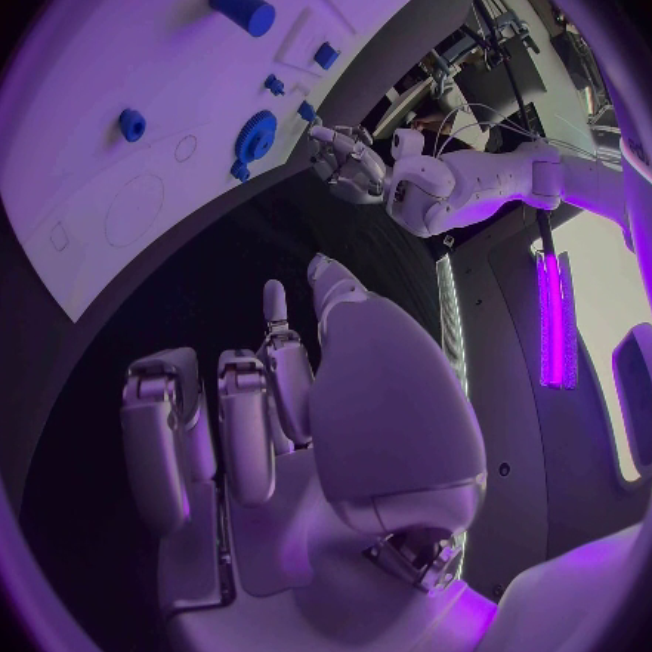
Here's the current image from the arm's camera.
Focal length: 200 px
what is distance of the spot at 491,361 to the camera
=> 124.2 cm
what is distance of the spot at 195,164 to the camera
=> 14.9 cm
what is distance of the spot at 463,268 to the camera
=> 204.9 cm
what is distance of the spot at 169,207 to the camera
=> 15.5 cm
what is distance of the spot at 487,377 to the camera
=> 120.8 cm
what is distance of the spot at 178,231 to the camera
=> 20.6 cm
